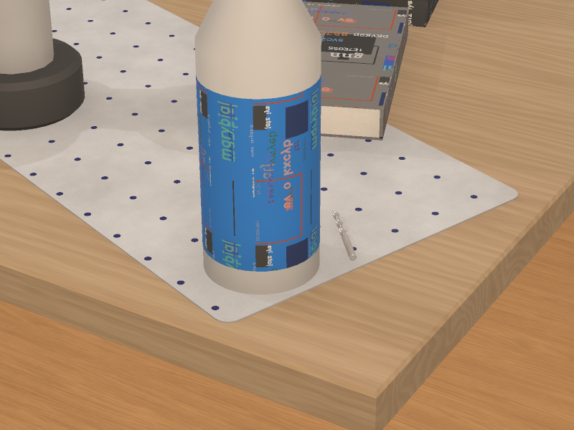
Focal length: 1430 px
camera to pixel x=325, y=69 distance pls
992 mm from the camera.

How much is the distance from pixel x=507, y=245 to pixel x=31, y=216?
285 mm or so.

which one closer to camera, pixel x=528, y=287 or pixel x=187, y=171?
I'd say pixel x=187, y=171.

